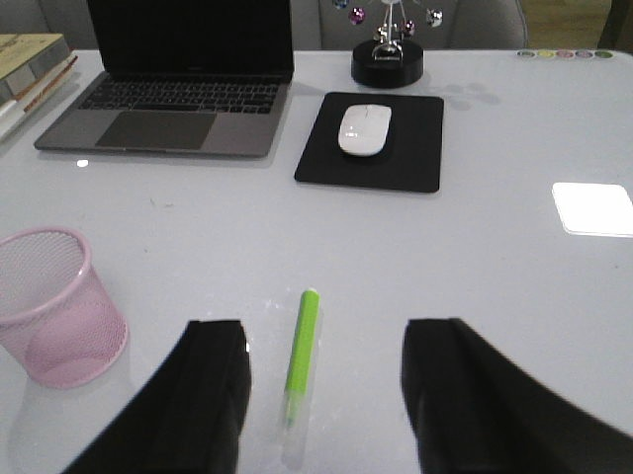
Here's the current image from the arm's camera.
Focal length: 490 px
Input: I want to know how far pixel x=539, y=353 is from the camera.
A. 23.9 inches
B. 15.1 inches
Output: B.
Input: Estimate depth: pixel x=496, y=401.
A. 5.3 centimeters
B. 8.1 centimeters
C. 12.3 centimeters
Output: B.
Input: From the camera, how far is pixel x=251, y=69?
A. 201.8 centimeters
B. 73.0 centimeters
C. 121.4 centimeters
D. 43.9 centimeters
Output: B.
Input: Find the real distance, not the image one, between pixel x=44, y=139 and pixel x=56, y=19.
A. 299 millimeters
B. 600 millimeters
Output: B.
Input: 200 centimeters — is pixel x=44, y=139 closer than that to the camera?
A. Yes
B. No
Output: A.
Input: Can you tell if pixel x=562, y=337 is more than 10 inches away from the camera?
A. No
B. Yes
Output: B.
